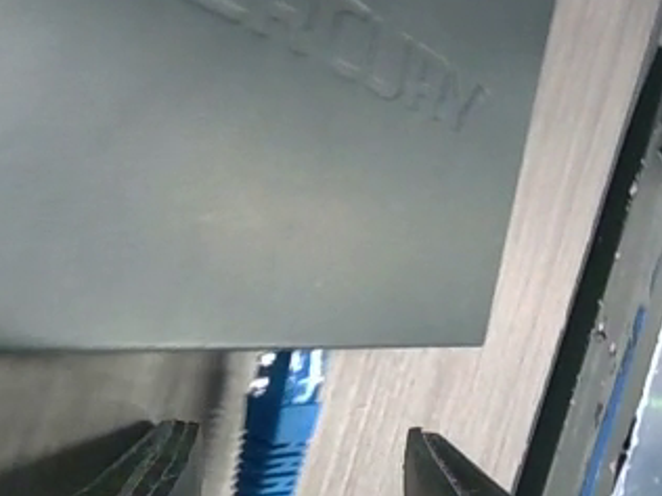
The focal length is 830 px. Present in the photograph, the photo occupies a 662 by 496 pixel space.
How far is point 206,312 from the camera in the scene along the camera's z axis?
115 mm

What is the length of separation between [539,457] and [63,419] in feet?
0.859

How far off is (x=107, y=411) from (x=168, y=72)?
6.1 centimetres

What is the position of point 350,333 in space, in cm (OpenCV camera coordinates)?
(0.4, 1.6, 14.8)

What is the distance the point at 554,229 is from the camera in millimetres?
298

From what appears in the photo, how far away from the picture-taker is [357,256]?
0.145m

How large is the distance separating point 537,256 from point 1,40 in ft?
0.759

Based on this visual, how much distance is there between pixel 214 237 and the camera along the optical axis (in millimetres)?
115

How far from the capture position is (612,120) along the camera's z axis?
32.9 cm

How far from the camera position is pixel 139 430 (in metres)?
0.142

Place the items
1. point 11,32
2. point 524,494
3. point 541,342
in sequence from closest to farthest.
point 11,32 → point 541,342 → point 524,494

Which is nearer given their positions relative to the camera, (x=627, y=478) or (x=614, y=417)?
(x=614, y=417)

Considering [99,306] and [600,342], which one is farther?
[600,342]

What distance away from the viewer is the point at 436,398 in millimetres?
241

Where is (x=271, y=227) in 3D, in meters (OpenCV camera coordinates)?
(-0.009, -0.003, 0.124)

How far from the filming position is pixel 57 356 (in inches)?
4.95

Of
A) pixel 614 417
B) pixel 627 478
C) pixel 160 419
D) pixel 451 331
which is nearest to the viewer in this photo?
pixel 160 419

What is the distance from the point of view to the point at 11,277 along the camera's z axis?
89 millimetres

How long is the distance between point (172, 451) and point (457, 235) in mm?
80

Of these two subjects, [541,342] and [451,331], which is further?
[541,342]

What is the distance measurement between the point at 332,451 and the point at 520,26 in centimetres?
10.5

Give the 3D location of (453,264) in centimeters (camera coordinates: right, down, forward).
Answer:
(2.6, 0.4, 17.6)
